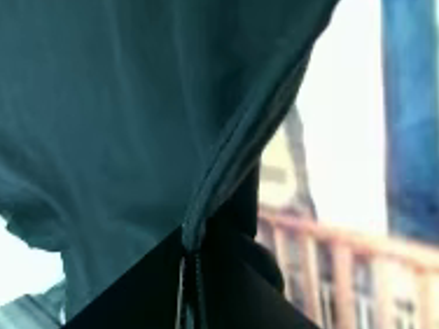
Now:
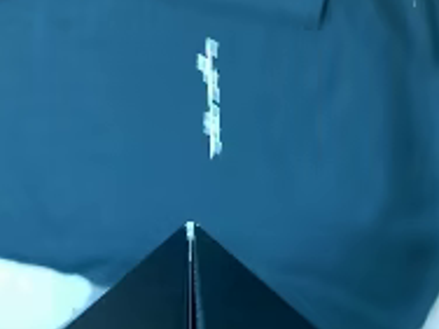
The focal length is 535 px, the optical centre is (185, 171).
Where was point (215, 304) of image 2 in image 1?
on the gripper
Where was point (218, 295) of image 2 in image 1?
on the gripper
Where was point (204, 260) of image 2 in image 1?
on the gripper
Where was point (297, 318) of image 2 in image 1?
on the gripper
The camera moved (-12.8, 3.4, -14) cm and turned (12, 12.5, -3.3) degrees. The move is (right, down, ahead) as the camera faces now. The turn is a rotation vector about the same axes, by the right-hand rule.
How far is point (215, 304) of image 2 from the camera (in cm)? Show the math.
In image 1: it moves with the camera, so can't triangulate
Depth ≈ 11.3 cm
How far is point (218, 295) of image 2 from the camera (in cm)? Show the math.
In image 1: it moves with the camera, so can't triangulate
Depth ≈ 11.6 cm
